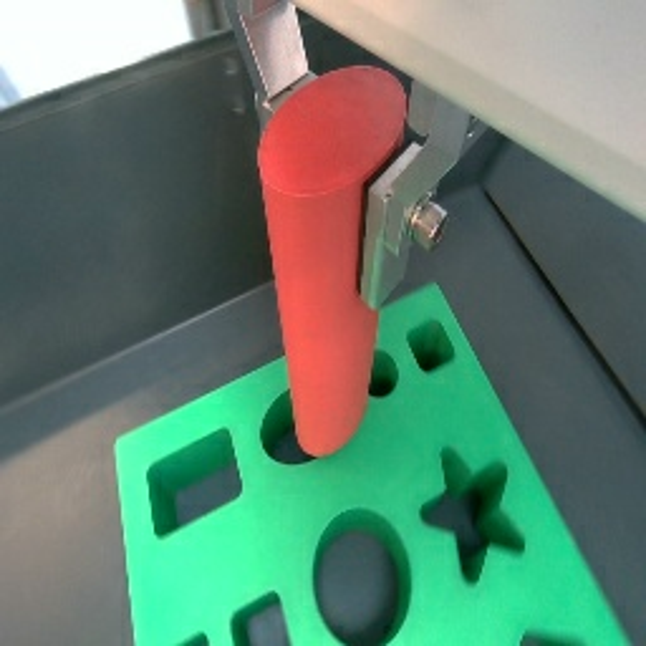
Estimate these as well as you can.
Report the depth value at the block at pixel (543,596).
Looks like 20.4 cm.
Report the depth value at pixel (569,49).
Looks like 6.1 cm.
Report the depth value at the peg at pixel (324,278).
Looks like 12.6 cm.
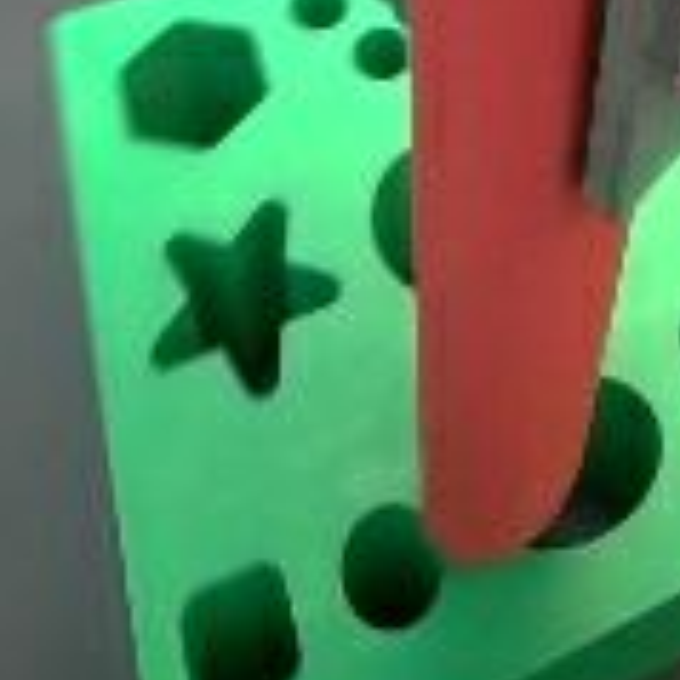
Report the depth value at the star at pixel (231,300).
Looks like 30.5 cm.
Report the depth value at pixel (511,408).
Looks like 17.1 cm.
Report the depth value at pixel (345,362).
Looks like 26.6 cm.
